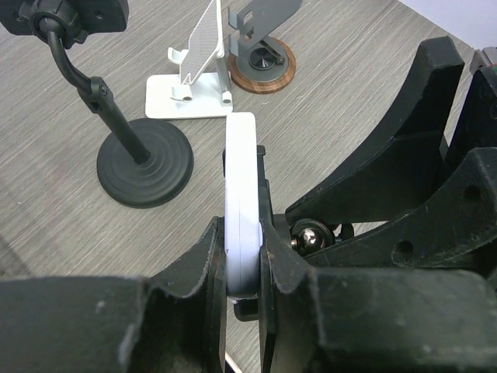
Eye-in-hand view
Could you tell me how long the white stand at column 242, row 225 is in the real world?
Answer:
It measures roughly 7.1 cm.
What's the camera depth reading for the white stand at column 242, row 225?
Answer:
Maybe 10.5 cm.
Let me know whether the white stand at column 242, row 225 exceeds 2.2 cm in width.
Answer:
no
Along the viewing direction, how far away is the black stand at column 145, row 157?
Answer:
About 34.1 cm from the camera.
How far apart, point to point, are the black stand at column 145, row 157 and the white stand at column 242, row 225?
Answer:
About 26.7 cm apart.
